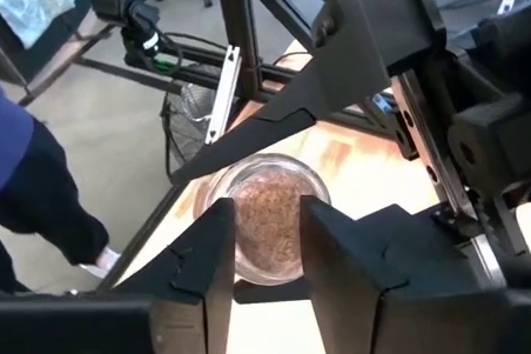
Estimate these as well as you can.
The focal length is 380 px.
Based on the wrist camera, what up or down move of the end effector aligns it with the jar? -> 0.3 inches up
